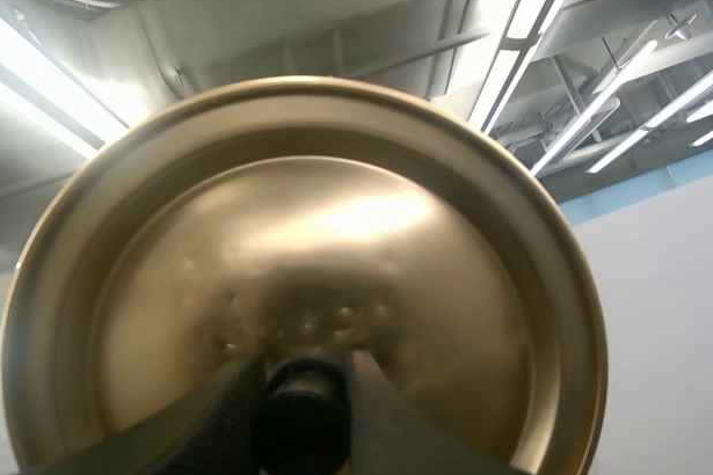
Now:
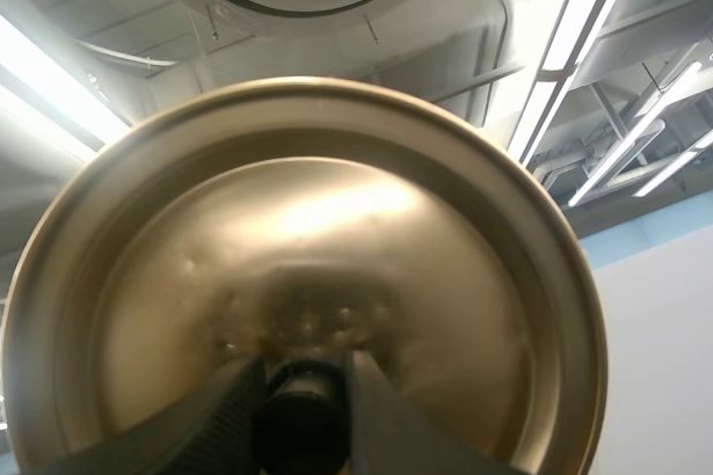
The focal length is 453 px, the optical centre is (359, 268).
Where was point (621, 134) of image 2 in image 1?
[579, 110]
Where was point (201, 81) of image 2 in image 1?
[147, 27]
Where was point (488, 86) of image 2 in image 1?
[452, 51]
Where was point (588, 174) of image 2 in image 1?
[545, 148]
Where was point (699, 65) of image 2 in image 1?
[655, 44]
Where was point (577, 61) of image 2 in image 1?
[541, 31]
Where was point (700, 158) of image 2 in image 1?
[650, 137]
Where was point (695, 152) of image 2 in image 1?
[645, 131]
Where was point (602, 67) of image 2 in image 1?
[564, 39]
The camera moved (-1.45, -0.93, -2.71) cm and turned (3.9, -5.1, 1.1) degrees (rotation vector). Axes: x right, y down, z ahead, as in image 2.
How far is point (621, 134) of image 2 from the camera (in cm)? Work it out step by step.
Match in image 1: (579, 110)
Lens distortion: small
Corrected for the turn = (579, 110) rotated by (-3.9, 5.1, -1.1) degrees = (623, 132)
Parallax in x = 623 - 621 = 2 px, too small to triangulate
Depth by eye ≈ 426.8 cm
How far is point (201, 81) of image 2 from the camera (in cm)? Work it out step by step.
Match in image 1: (147, 27)
Lens distortion: small
Corrected for the turn = (147, 27) rotated by (-3.9, 5.1, -1.1) degrees = (196, 76)
Parallax in x = 196 - 201 = -5 px, too small to triangulate
Depth by eye ≈ 207.3 cm
